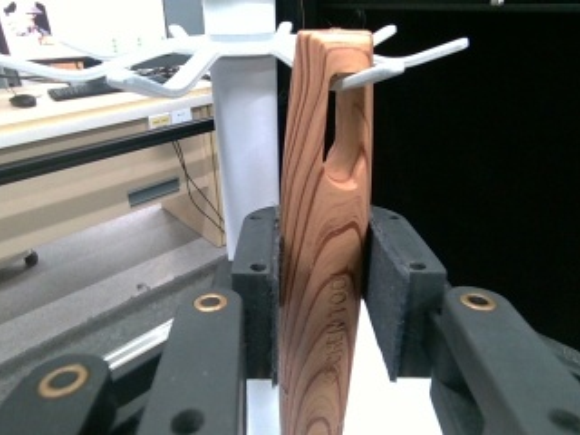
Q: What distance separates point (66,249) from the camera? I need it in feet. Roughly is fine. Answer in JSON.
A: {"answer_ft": 6}
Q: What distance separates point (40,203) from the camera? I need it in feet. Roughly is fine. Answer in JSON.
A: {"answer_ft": 4}
